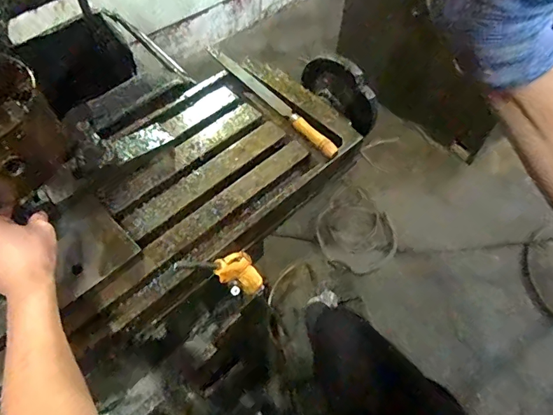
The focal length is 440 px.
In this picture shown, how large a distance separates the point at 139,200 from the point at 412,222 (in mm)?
1219

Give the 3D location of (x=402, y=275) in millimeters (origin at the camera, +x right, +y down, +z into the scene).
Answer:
(432, 235, 1515)

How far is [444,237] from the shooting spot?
155.9 cm

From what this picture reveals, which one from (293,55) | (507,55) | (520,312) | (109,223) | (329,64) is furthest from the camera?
(293,55)

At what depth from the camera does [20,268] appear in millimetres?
392

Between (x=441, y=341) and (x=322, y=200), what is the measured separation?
0.598m

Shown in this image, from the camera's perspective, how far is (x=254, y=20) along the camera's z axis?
2.222 metres

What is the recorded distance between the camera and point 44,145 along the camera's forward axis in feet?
1.547

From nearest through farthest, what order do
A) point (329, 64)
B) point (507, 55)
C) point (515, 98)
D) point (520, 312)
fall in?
point (507, 55) → point (515, 98) → point (329, 64) → point (520, 312)

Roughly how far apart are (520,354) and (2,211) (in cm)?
147.3

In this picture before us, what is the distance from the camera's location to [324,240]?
1.520 m

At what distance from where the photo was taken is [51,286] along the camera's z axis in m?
0.396

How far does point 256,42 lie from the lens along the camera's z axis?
2.356 metres

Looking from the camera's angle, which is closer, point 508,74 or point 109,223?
point 508,74

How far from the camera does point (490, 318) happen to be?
4.751 feet

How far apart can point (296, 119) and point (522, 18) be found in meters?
0.397

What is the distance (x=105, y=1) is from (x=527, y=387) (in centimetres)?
193.4

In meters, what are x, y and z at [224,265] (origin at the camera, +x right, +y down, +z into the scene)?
(-0.061, 0.068, 0.512)

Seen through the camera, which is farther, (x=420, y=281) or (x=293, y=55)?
(x=293, y=55)

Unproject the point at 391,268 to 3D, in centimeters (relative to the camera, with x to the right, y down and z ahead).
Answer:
(39.4, 21.0, 152.2)

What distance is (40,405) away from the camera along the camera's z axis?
0.292m

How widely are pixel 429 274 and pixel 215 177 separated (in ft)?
3.834
